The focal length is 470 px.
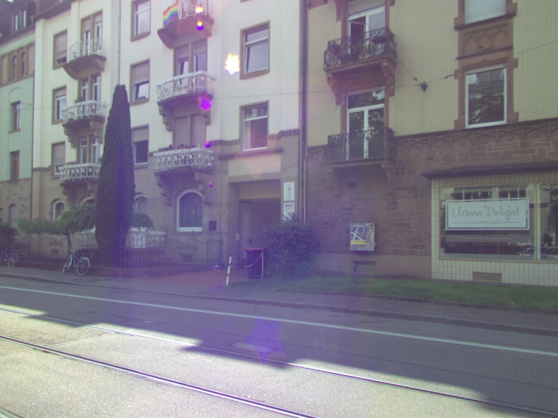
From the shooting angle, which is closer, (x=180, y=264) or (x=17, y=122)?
(x=180, y=264)

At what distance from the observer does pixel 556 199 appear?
20.0 metres

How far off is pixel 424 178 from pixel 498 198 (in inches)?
93.7

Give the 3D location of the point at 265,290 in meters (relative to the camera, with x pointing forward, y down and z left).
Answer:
(13.62, 2.31, 0.42)

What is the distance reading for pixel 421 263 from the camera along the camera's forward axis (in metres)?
17.3

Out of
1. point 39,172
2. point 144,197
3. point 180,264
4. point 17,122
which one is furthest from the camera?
point 17,122

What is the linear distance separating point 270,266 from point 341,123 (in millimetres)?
6408

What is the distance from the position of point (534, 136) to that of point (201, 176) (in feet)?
40.9

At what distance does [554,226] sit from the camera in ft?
61.7

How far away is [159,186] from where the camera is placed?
22233mm

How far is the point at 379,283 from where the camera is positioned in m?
14.6

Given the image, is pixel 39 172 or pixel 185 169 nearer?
pixel 185 169

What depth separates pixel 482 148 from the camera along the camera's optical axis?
16.7m

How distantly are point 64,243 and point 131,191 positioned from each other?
1225 centimetres

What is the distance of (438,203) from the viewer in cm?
1717

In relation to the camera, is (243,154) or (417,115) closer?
(417,115)

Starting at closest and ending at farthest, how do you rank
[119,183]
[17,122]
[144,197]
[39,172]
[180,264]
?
1. [119,183]
2. [180,264]
3. [144,197]
4. [39,172]
5. [17,122]

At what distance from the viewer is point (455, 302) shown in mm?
11401

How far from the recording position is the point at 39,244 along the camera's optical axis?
2828cm

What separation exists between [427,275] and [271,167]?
744 centimetres

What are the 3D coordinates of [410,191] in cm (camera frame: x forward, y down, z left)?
(1763, -59, -463)

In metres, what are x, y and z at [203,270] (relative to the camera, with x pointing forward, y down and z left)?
(19.61, 2.54, 3.25)

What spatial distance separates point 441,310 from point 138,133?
19.2 metres
